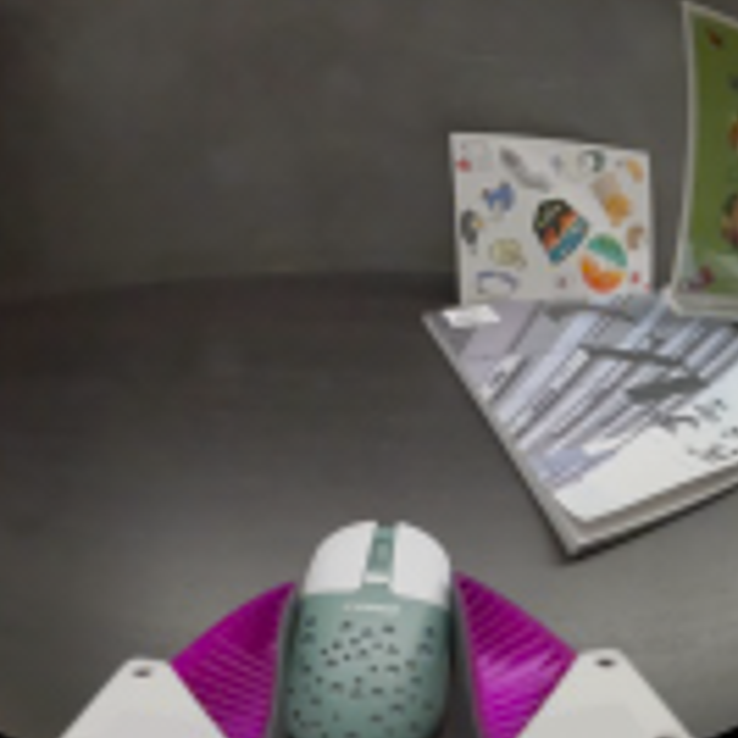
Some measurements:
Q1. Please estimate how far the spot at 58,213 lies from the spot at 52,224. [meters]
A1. 0.018 meters

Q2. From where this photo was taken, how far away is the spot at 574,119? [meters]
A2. 0.383 meters

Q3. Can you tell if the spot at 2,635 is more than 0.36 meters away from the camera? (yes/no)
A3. no

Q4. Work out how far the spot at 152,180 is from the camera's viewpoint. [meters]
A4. 0.446 meters

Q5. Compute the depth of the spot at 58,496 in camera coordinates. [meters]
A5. 0.245 meters

